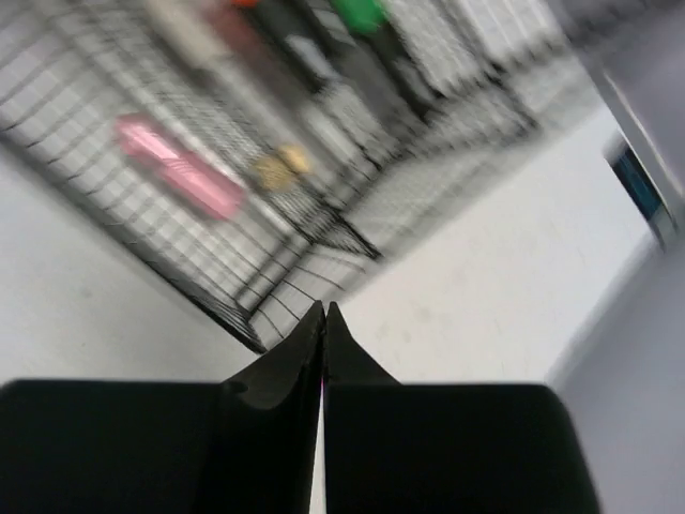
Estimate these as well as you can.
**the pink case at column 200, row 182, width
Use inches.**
1.0 inches

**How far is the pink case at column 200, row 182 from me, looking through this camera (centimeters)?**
29.8 centimeters

